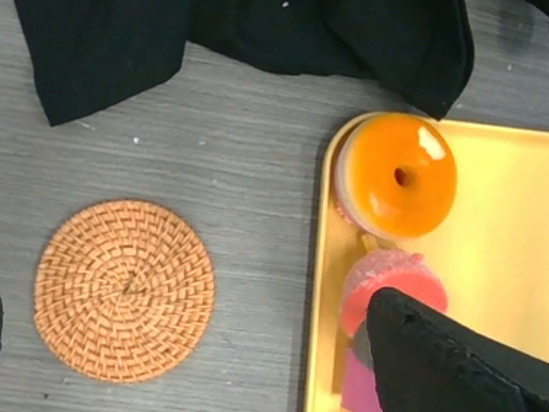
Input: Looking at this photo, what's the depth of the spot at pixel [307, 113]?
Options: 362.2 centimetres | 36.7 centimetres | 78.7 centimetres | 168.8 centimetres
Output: 36.7 centimetres
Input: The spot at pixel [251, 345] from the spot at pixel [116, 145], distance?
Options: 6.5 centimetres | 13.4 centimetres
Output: 13.4 centimetres
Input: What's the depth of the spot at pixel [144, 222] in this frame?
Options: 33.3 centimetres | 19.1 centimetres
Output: 33.3 centimetres
